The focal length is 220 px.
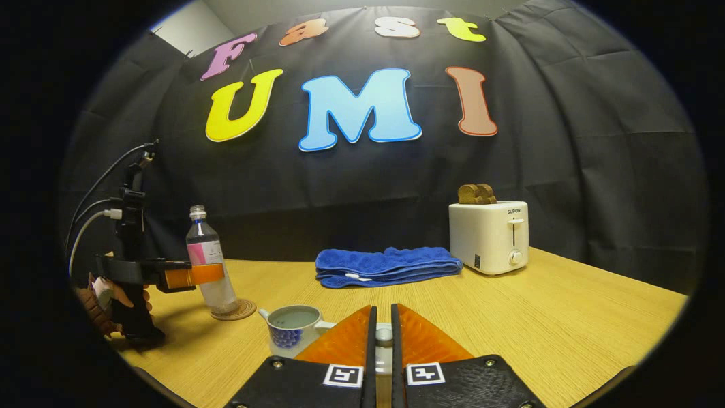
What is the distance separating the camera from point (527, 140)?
1.875 ft

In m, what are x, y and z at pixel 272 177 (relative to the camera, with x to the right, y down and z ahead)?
(-0.297, -0.101, 0.667)

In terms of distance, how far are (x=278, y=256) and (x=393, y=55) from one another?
3.077 feet

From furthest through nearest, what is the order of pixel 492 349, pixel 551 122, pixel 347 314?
1. pixel 551 122
2. pixel 347 314
3. pixel 492 349

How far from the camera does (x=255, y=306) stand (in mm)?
313

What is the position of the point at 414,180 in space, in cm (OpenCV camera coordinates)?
(15.2, -7.9, 62.2)

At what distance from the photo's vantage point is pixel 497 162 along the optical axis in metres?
0.603

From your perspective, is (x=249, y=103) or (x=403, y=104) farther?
(x=249, y=103)

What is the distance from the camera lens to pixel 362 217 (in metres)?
0.637

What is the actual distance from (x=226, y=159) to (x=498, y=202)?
34.66 inches

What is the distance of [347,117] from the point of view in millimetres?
647

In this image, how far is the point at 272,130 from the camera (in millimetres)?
674

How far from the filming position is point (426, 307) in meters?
0.288

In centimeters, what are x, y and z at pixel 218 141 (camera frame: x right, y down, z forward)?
(-57.1, -28.1, 68.8)

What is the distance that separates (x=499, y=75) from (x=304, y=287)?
106.4 centimetres

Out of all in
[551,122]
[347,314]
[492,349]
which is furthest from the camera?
[551,122]

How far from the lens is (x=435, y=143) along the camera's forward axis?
24.34 inches

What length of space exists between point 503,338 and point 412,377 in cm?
19.6

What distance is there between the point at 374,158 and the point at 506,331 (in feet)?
1.899

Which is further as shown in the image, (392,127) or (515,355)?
(392,127)

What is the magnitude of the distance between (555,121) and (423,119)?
1.632 ft

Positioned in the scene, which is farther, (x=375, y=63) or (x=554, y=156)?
(x=375, y=63)

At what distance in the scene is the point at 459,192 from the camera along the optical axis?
53.2 cm
